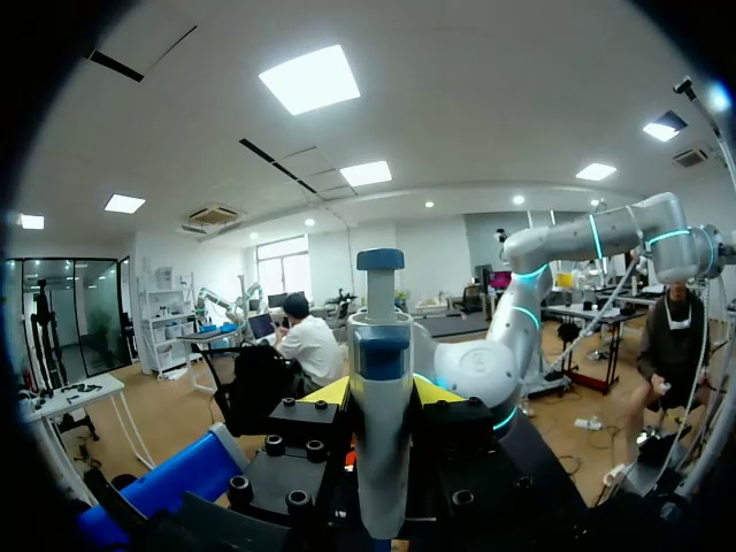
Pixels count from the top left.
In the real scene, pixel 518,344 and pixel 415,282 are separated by 4.9 m, point to point.
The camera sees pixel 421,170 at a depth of 3.1 m.
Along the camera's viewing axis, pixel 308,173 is 2.8 m out.
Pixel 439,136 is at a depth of 2.2 m.
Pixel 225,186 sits 2.5 m from the camera.
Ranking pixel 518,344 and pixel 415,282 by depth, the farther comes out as pixel 415,282.
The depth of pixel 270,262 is 5.7 m.
